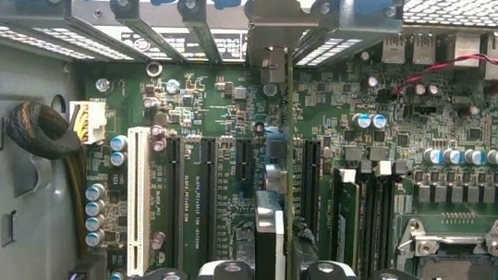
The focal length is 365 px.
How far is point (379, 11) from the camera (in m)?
0.111
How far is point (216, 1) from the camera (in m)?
0.104
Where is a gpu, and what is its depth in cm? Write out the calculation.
Pixel: (272, 243)
Edge pixels: (255, 264), (284, 264)
Size in pixels = 284 − 255 = 29 px
Actual size ≈ 1.2 cm
Distance from the camera = focal length × actual size ÷ size in pixels = 365 × 1.2 ÷ 29 = 15.1 cm
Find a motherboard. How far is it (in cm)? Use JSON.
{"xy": [402, 132], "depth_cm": 22.4}
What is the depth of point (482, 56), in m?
0.170
